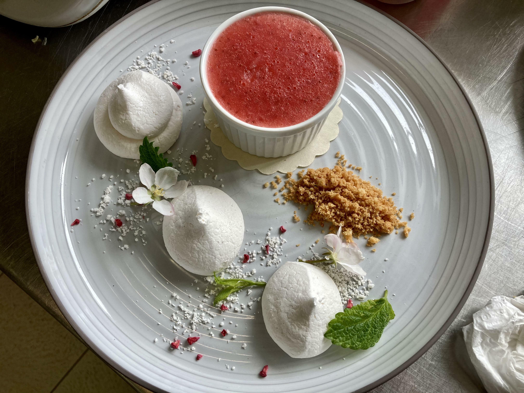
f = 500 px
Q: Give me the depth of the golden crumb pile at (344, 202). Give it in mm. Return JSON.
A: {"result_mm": 301}
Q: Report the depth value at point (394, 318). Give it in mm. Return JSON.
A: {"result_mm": 301}
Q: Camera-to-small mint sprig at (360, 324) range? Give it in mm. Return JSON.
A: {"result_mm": 286}
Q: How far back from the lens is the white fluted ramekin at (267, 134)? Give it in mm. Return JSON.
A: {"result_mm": 278}
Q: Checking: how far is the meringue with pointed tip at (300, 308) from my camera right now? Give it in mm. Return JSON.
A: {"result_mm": 278}
